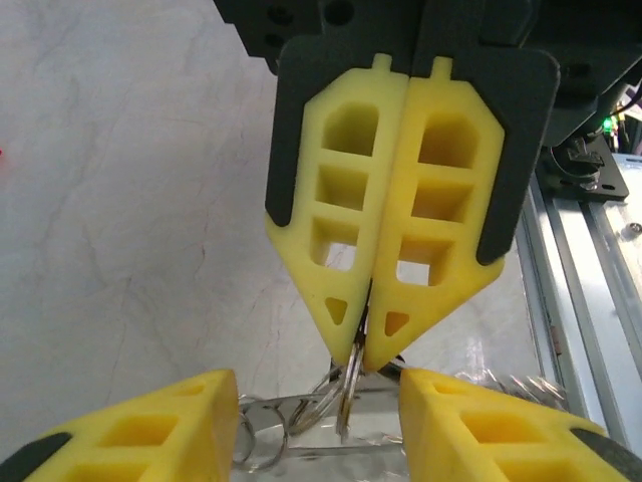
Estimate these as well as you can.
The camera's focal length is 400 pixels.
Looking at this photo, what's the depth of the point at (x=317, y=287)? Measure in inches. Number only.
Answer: 3.4
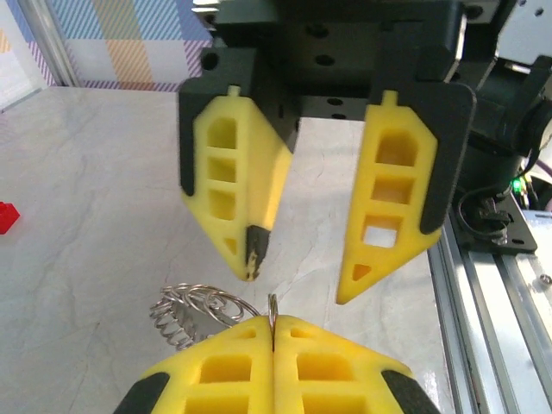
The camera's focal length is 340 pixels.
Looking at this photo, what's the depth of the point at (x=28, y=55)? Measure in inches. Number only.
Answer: 26.8
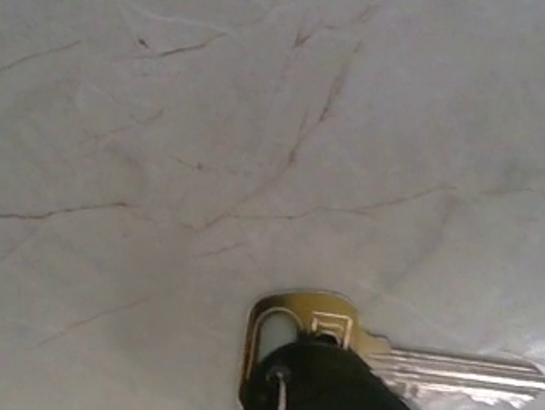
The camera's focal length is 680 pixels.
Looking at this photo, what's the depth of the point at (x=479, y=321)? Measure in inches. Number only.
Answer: 4.6
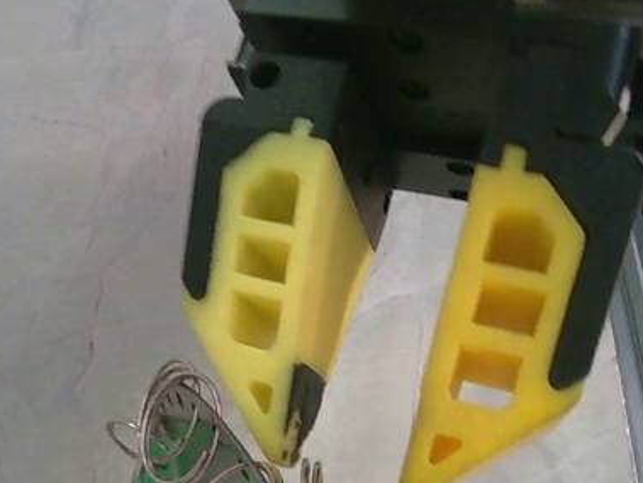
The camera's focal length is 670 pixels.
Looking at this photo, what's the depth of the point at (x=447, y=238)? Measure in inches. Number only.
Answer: 14.0
